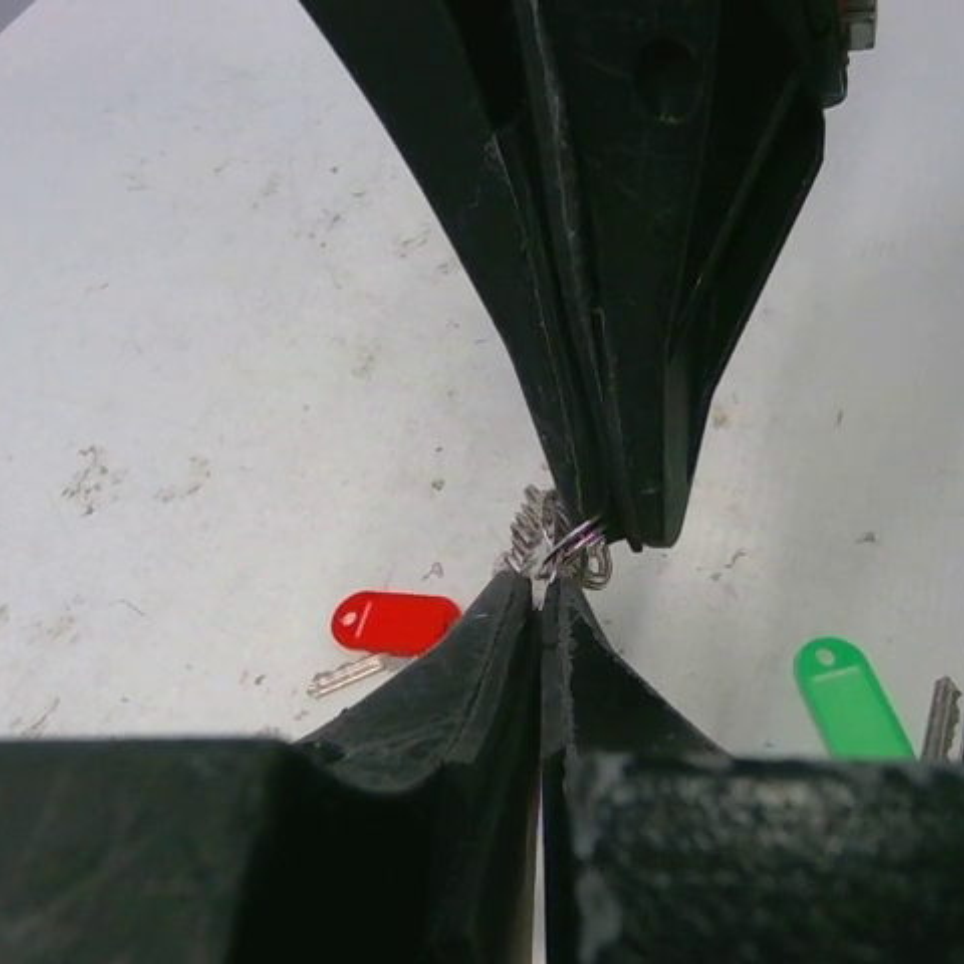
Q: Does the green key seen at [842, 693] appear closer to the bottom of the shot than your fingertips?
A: yes
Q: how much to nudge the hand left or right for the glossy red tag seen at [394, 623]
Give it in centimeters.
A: 5.5 to the left
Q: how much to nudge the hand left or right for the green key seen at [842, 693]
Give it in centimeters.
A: 8.6 to the right
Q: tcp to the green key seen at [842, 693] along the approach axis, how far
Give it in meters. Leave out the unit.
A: 0.036
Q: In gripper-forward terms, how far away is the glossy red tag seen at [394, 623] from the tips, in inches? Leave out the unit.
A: 2.8
